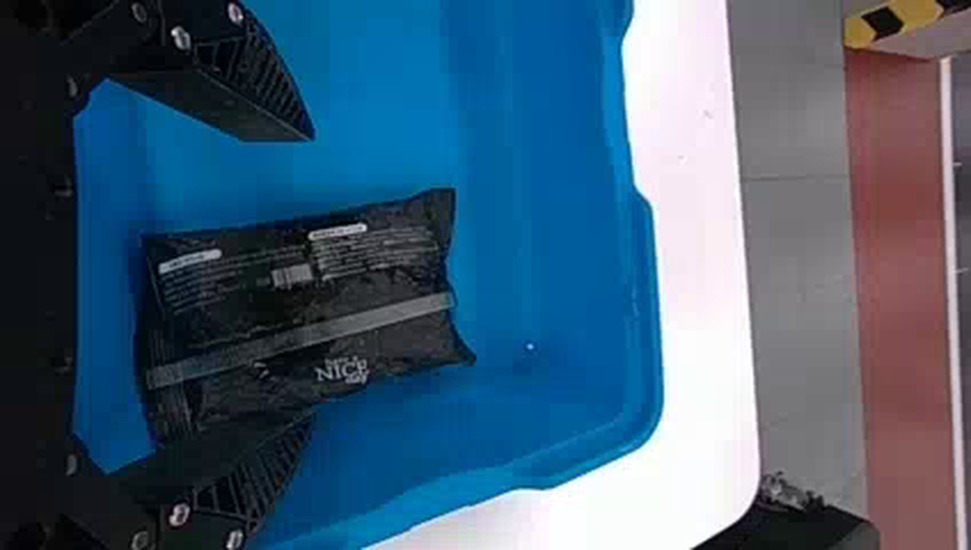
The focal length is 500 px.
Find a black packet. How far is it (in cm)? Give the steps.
Pixel: (298, 308)
Edges: (287, 223), (316, 402)
Apparent size = sqrt((316 - 287)^2 + (402 - 223)^2) = 181 px
True size ≈ 7.4 cm
Distance from the camera = focal length * true size / apparent size = 500 * 7.4 / 181 = 20.4 cm
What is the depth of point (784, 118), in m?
1.691
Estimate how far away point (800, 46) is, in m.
1.737
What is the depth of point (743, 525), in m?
1.397
